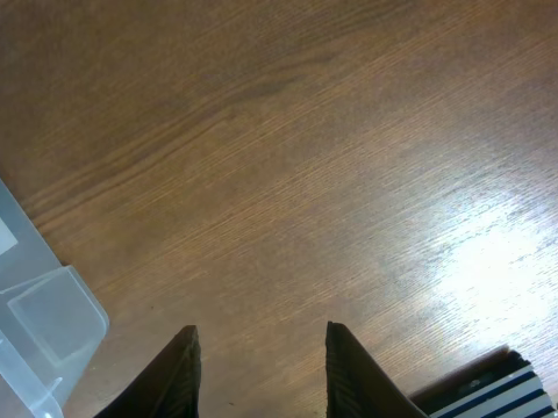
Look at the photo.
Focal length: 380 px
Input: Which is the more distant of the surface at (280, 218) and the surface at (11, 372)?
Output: the surface at (280, 218)
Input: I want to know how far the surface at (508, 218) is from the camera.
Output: approx. 14 inches
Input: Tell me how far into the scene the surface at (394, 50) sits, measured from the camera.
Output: approx. 13 inches
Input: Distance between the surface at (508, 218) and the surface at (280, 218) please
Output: approx. 8 inches
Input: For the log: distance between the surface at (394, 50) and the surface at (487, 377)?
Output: approx. 12 inches
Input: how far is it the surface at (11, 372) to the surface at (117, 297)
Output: approx. 5 inches
